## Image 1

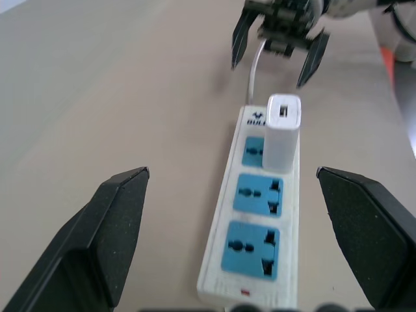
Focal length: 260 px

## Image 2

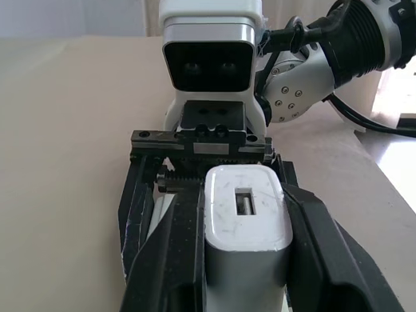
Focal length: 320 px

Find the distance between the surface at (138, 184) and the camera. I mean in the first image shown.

Somewhere near 91 mm.

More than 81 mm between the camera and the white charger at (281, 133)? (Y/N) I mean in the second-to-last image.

Y.

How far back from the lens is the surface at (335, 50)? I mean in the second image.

That's 234 mm.

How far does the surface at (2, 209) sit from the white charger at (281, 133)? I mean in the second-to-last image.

About 265 mm apart.

